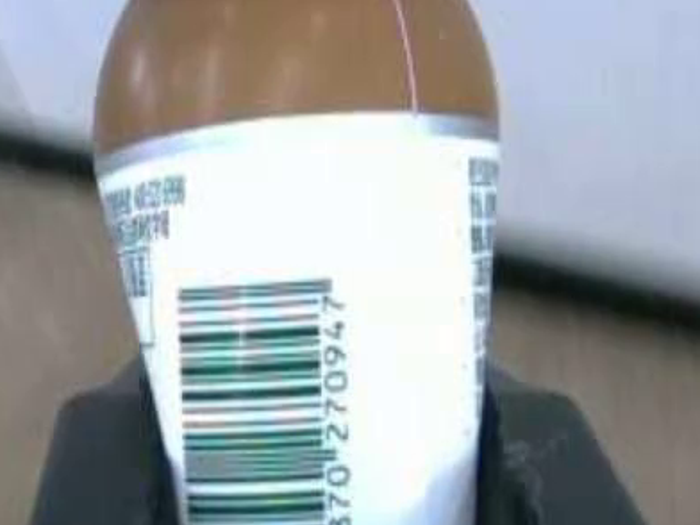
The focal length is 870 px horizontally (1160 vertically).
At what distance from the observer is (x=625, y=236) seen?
75.4cm

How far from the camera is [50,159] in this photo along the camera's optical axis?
0.991m

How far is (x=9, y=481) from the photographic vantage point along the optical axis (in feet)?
2.525

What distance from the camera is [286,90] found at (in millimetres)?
92

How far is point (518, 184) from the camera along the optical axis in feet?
2.527

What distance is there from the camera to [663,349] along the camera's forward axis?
797 mm

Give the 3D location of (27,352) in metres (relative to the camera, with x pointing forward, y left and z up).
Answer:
(0.878, 0.341, -0.070)

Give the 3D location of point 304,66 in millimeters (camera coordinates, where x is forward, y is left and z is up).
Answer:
(93, 5, 15)

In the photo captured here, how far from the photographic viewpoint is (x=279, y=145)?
0.092 m

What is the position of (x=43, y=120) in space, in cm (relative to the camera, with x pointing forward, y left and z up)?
(97.3, 35.2, 12.2)

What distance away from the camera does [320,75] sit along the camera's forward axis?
0.305 feet

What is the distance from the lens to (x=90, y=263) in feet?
3.170
